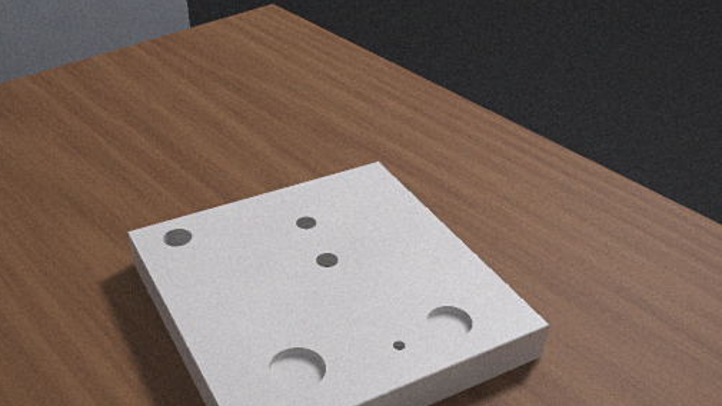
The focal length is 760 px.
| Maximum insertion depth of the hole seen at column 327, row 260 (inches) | 0.3 |
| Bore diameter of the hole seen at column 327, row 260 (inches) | 0.4 |
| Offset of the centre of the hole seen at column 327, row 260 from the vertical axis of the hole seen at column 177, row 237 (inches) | 3.1 |
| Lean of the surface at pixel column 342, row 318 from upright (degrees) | 90 |
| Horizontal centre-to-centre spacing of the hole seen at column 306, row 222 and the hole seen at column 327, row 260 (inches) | 1.3 |
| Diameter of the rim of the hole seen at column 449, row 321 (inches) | 0.8 |
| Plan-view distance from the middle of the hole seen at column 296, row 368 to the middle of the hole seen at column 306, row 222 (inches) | 4.0 |
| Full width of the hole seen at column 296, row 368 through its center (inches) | 1.0 |
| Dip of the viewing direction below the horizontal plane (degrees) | 35 |
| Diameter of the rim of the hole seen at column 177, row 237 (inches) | 0.6 |
